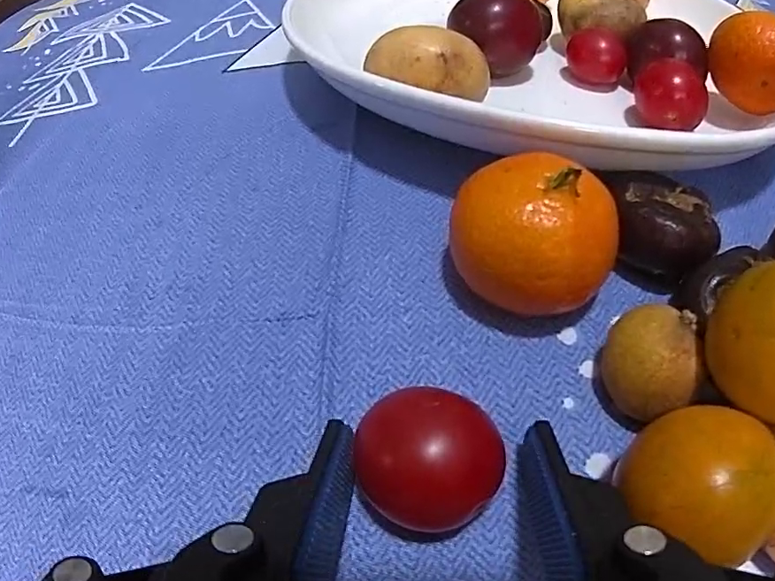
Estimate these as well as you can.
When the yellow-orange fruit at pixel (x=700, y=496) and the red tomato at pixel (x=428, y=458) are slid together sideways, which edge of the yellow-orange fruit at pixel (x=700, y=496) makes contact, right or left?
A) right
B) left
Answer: B
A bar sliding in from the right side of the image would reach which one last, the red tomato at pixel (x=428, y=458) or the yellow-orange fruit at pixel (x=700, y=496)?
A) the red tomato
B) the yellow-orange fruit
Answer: A
